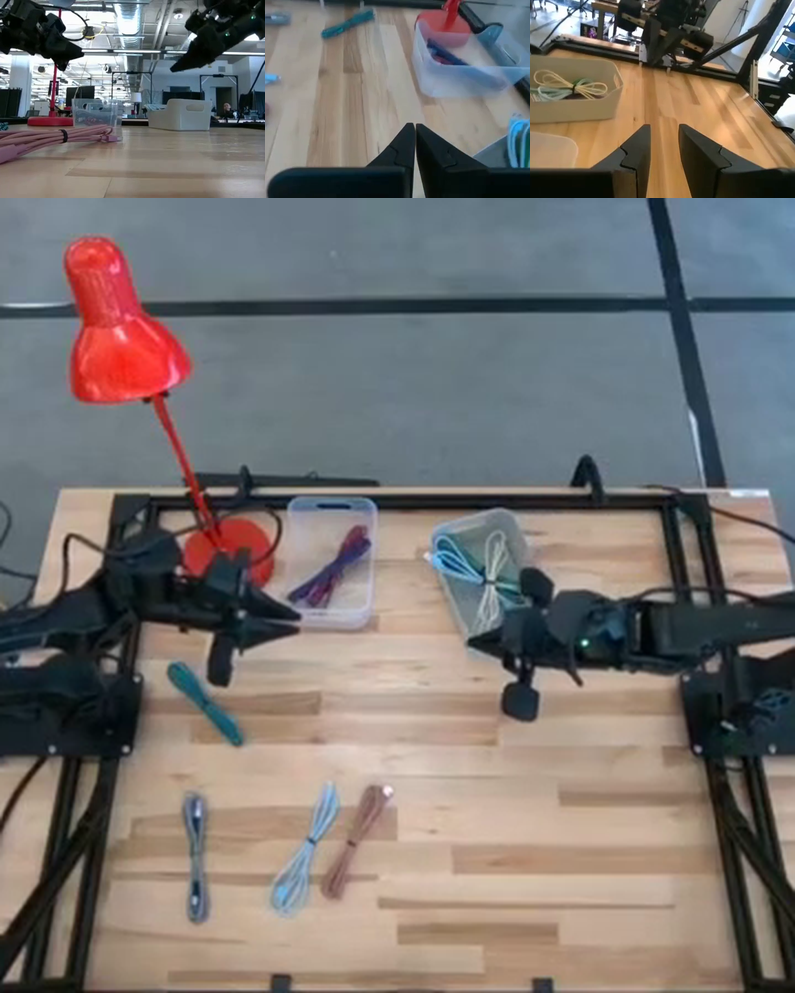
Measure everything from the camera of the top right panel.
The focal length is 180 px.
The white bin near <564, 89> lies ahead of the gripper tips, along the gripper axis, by 0.272 m.
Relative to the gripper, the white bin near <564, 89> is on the left.
